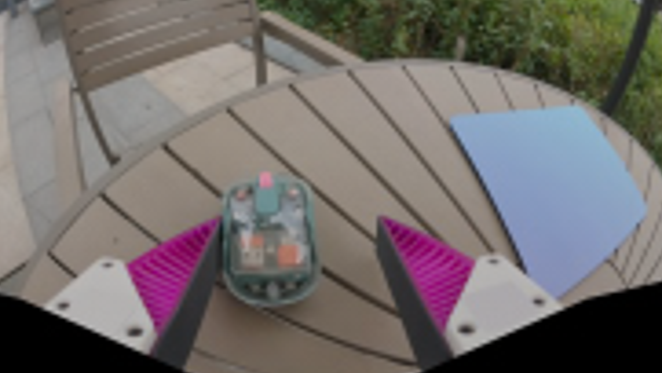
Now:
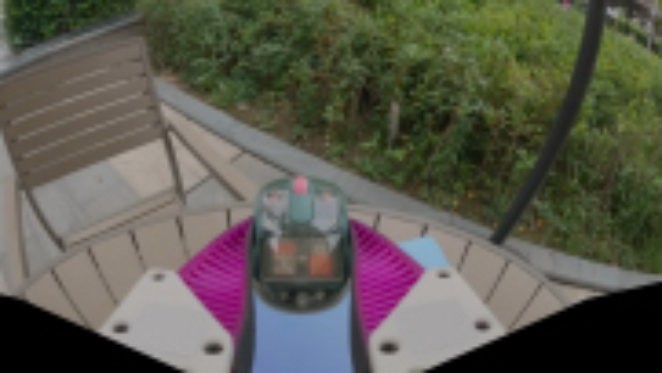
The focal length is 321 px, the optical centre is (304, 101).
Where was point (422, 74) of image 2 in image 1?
[487, 13]
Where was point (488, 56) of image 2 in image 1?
[549, 2]
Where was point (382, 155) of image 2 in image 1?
hidden
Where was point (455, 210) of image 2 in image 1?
hidden
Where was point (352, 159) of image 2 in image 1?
hidden
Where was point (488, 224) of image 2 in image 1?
hidden
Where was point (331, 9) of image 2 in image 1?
out of view
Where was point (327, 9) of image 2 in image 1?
out of view
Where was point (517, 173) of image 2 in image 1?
hidden
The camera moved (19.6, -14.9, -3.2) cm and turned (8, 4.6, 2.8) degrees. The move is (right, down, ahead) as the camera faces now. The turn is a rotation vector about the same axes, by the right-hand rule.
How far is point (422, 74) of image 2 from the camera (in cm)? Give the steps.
Match in image 1: (487, 13)
Lens distortion: too large to triangulate
Depth by eye ≈ 146.9 cm
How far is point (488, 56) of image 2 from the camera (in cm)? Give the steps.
Match in image 1: (549, 2)
Lens distortion: too large to triangulate
Depth by eye ≈ 127.2 cm
